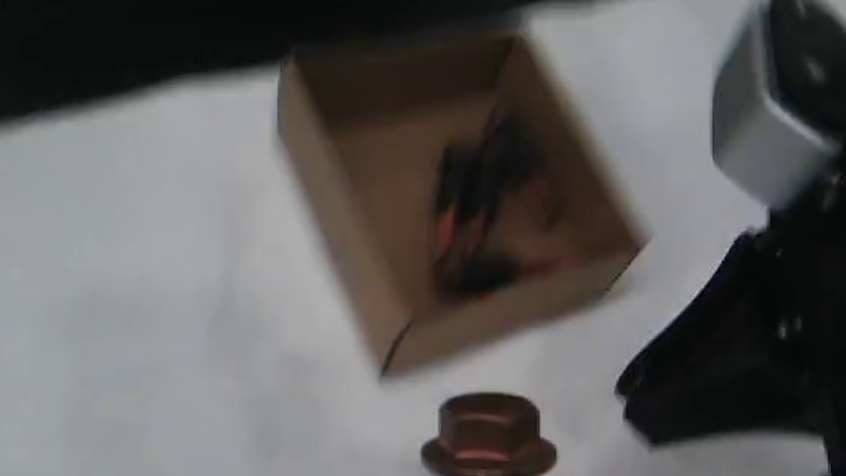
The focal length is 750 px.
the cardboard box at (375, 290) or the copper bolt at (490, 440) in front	copper bolt
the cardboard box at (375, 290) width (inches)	6
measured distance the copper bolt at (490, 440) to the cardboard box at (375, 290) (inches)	11
